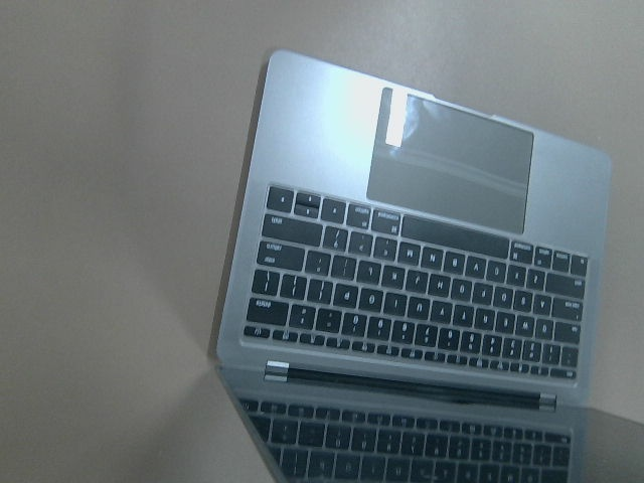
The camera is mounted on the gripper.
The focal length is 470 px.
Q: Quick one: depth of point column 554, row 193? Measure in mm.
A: Depth: 385 mm.
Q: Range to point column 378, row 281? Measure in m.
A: I'd estimate 0.333 m.
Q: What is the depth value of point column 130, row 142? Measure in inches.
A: The depth is 11.7 in.
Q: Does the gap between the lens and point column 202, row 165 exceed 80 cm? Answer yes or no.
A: No
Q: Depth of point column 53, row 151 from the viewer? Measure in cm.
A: The camera is 28.5 cm from point column 53, row 151.
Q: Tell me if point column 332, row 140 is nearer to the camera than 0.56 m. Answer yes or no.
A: Yes
